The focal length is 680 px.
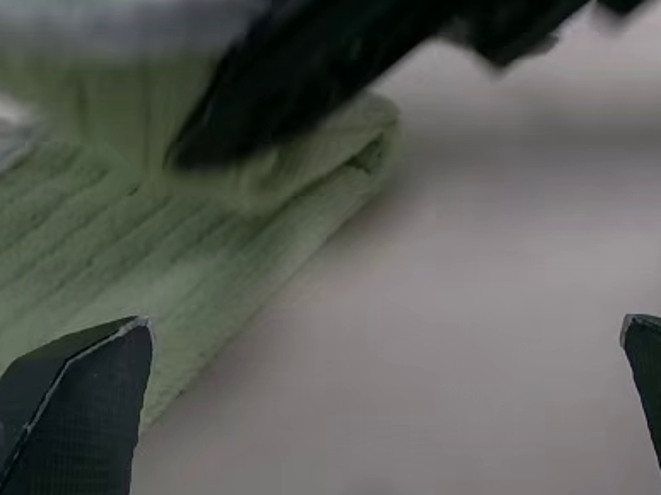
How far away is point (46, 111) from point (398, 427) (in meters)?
0.107

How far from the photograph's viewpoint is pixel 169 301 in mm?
174

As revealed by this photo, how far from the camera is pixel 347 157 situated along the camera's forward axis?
21.4 centimetres

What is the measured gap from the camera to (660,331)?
0.299 ft

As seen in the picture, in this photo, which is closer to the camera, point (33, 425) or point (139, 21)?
point (33, 425)

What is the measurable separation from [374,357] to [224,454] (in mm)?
43

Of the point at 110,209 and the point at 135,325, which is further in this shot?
the point at 110,209

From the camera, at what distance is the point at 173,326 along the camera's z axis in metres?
0.167

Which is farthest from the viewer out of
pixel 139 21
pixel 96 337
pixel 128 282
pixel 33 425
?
pixel 128 282

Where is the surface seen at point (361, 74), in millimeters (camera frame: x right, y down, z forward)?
(7, -40, 157)

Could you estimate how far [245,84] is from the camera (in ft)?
0.478

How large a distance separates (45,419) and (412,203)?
0.152 metres

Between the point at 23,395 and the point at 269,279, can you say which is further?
the point at 269,279

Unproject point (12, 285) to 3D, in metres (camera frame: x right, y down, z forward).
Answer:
(-0.085, 0.010, 0.180)

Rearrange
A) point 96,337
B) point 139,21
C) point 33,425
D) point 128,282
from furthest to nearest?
point 128,282 > point 139,21 > point 96,337 > point 33,425

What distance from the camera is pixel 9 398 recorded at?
0.068 m

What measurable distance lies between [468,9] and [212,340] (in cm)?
9.7

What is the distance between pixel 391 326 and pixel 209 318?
0.046m

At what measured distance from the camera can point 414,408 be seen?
0.493 feet

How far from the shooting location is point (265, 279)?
182 mm

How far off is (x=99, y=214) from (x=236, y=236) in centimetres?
4.5

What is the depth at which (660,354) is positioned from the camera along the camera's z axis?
90mm

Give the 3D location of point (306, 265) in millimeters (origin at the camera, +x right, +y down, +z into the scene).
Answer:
(-7, 5, 186)
